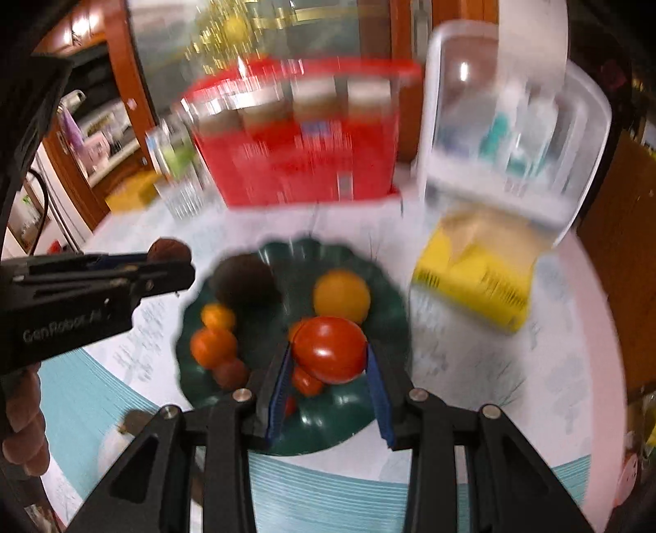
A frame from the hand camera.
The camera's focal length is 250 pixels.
<question>Working leftmost-first in the camera view, which should be grasped before the other, the yellow citrus fruit at (x=340, y=294) or the yellow tissue pack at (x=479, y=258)?</question>
<answer>the yellow citrus fruit</answer>
<question>For a person standing opposite the camera and facing it, which side of the yellow tissue pack is the yellow citrus fruit at (x=340, y=294) on from their point of view, left or right?</question>
<answer>right</answer>
<question>Suppose a drawer is sized exactly for the yellow tissue pack. Could the red tomato at (x=329, y=347) go in it?</question>
<answer>yes</answer>
<question>Which of the yellow tissue pack or the red tomato at (x=329, y=347) would be the wrong answer to 'which is bigger in real life?'</question>
<answer>the red tomato</answer>
<question>Relative to the red tomato at (x=329, y=347), does the yellow citrus fruit at (x=340, y=294) belong to the background or the foreground of the shot?</question>
<answer>the background</answer>
